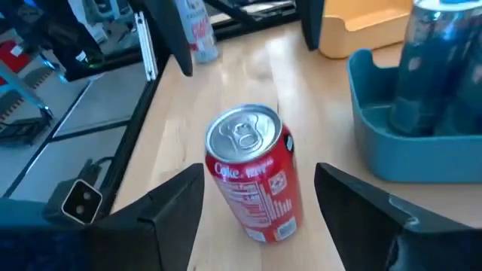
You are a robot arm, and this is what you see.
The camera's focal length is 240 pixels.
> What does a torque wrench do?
It tightens a bolt or nut to a set torque.
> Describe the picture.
A red and white drink can stands on a light wooden table between the open dark fingers of a gripper, with a blue bin holding cans to the right and an orange bin behind it.
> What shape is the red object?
It is a cylinder.
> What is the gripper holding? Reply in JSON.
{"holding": null}
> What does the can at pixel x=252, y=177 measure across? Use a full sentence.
The width across the can at pixel x=252, y=177 works out to 0.056 metres.
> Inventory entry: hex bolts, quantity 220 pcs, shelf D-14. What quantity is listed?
220 pcs
